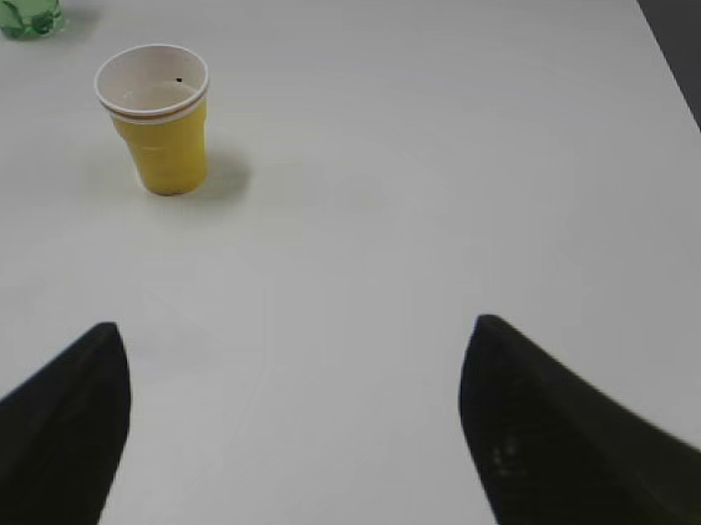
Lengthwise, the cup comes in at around 95 millimeters.
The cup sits 410 millimeters from the camera.
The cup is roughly 56 millimeters across.
